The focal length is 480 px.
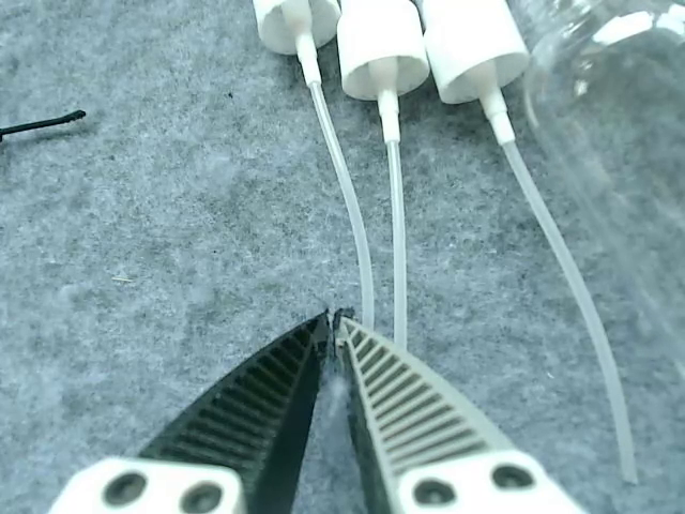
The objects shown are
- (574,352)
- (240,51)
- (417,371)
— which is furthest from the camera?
(240,51)

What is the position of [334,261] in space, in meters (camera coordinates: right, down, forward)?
(-0.002, 0.002, 0.138)

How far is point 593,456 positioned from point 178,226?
5.16 inches

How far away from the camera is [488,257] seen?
0.429ft

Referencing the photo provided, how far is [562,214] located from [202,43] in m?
0.117

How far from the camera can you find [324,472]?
13.3cm

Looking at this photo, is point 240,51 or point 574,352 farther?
point 240,51

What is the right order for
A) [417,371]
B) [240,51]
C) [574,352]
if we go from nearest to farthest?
[417,371], [574,352], [240,51]

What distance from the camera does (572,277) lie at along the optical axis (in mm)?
127

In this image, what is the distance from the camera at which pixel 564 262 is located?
127 mm

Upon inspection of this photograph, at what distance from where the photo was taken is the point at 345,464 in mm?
132

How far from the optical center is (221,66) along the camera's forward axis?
14.8 centimetres

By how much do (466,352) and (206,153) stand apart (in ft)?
0.314

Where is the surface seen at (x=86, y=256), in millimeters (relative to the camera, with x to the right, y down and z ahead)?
(-81, 0, 153)

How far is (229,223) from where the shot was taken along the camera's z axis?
0.145 metres

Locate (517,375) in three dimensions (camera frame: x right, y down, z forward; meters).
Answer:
(0.046, 0.031, 0.128)

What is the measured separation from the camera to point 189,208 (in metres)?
0.148

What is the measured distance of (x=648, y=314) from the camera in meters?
0.123

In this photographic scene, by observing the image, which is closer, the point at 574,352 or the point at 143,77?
the point at 574,352

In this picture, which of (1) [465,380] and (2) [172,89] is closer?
(1) [465,380]

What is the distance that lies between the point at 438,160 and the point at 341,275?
0.138 ft

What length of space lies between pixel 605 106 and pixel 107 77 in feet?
0.485

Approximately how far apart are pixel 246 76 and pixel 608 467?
0.146 m
